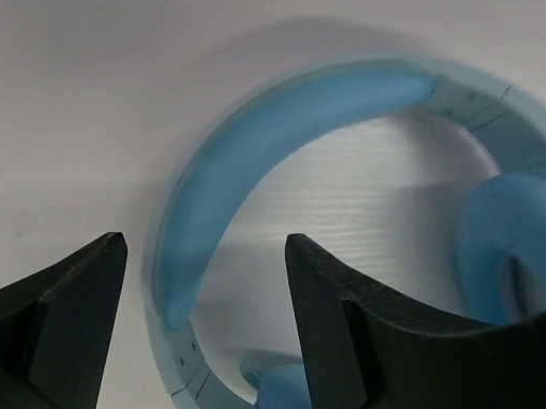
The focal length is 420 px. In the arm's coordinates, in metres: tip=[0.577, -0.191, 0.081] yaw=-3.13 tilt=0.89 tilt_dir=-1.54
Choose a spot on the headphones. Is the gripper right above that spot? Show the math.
Headphones: at (507, 220)
Going straight down, the gripper lands at: (204, 238)
Gap right in the picture ≈ 0.109 m
Gap up in the picture ≈ 0.007 m
Picture right, in the arm's axes = (cos(yaw), sin(yaw)) = (cos(-3.13), sin(-3.13)) = (-1.000, -0.012)
Picture up, in the arm's axes = (-sin(yaw), cos(yaw)) = (0.012, -1.000)
Move = gap right × picture right + gap up × picture up = 0.109 × (-1.000, -0.012) + 0.007 × (0.012, -1.000) = (-0.109, -0.008) m
Goal = tip + move = (0.577, -0.191) + (-0.109, -0.008) = (0.468, -0.199) m
Distance to move = √((-0.109)² + (-0.008)²) = 0.109 m
Lined up (within 0.02 m)? 0.109 ≥ 0.02, so no
